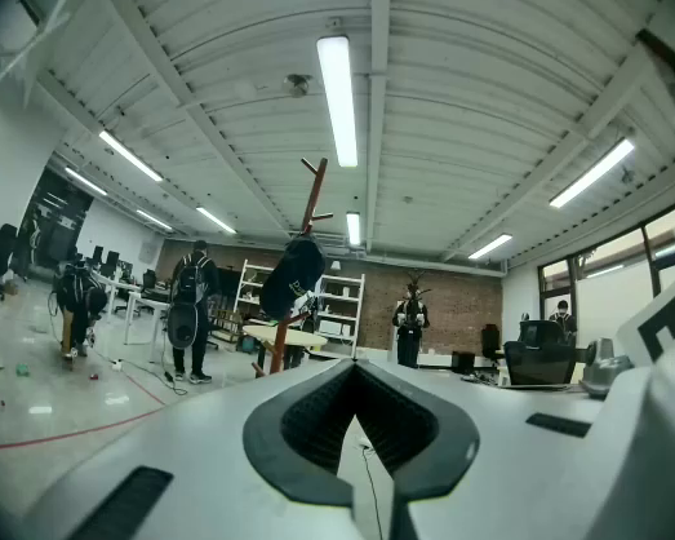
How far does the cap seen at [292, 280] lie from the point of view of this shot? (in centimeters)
52.4 centimeters

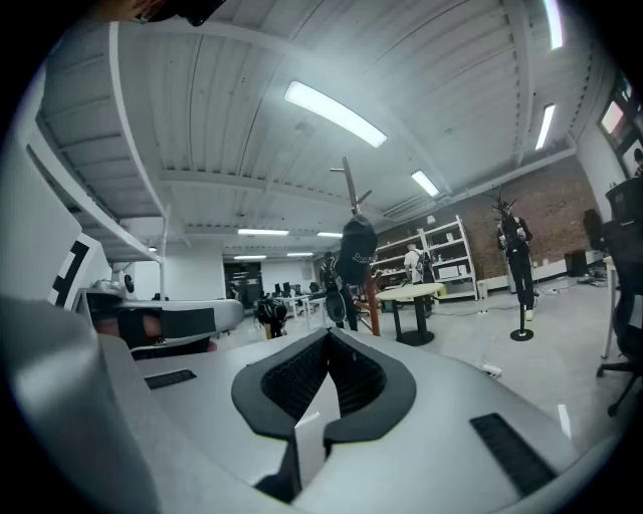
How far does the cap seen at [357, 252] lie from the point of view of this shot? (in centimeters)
53.4 centimeters

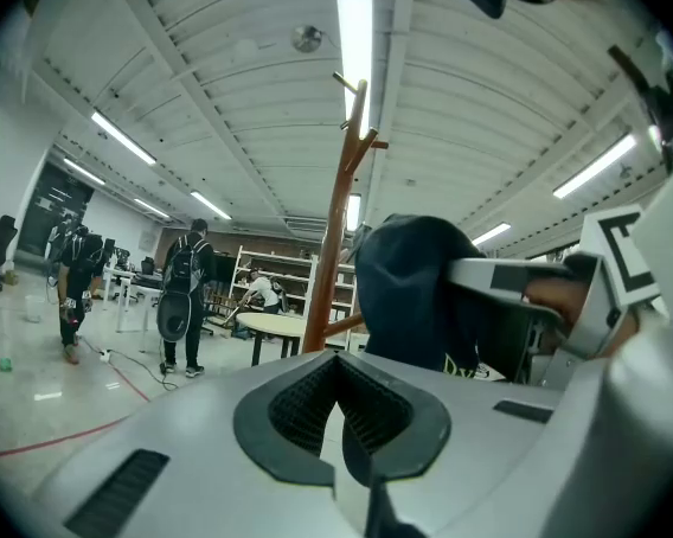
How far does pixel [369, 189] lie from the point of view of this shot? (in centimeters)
252.9 centimeters

